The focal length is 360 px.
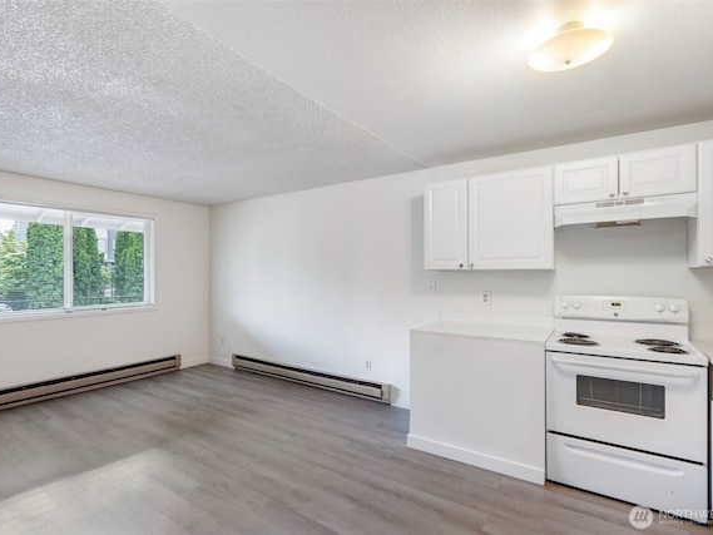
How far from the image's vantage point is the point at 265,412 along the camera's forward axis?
3.49 metres

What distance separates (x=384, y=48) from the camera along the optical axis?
5.52 feet

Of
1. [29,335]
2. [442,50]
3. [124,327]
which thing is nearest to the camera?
[442,50]

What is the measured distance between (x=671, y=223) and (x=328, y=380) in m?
3.35

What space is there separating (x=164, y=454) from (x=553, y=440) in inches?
110

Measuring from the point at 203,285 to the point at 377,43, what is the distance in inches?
188

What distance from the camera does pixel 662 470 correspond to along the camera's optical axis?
2124 millimetres

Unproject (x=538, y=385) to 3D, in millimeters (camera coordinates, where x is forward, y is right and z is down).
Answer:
(2431, 1203, 783)

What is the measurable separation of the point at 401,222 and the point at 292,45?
2323 millimetres

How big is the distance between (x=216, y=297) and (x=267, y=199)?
1.80m

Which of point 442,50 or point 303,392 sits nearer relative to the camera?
point 442,50

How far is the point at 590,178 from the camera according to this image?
100 inches

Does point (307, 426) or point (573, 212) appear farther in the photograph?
point (307, 426)

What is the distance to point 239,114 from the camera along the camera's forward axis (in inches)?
92.9

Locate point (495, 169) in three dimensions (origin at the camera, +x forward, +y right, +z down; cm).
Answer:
(324, 123, -87)

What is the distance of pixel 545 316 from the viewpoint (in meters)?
3.01

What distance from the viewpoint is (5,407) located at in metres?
3.47

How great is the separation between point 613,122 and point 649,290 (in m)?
1.21

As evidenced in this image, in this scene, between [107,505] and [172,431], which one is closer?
[107,505]

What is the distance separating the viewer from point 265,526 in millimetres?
1951

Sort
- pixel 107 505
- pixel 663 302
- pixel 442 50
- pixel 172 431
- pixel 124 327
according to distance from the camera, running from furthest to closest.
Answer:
pixel 124 327
pixel 172 431
pixel 663 302
pixel 107 505
pixel 442 50

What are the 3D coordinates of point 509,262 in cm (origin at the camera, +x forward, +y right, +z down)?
(286, 119, -4)

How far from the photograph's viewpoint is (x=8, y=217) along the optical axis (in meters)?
3.63
